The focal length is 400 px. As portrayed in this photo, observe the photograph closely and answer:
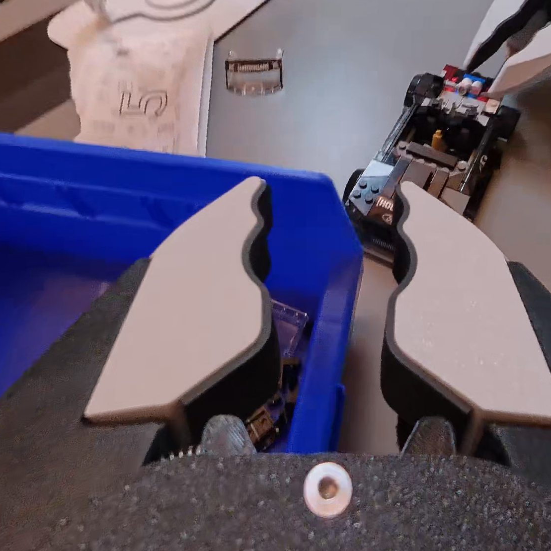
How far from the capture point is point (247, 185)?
0.388ft

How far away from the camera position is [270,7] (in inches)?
14.31

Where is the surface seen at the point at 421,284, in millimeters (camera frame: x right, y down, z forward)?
(32, 2, 83)

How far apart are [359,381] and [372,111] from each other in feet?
0.652

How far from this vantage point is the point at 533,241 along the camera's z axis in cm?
22.6

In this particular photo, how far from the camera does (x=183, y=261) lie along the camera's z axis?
0.095 m

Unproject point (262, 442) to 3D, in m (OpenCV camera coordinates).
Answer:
(-0.003, 0.079, 0.216)

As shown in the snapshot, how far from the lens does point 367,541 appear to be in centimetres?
4.9

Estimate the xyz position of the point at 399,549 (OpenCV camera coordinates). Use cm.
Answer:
(1.4, 3.0, 4.8)

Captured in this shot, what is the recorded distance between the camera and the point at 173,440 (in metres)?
0.070

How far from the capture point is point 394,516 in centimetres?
5.0

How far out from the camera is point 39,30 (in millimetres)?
407

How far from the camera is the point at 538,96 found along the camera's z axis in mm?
263
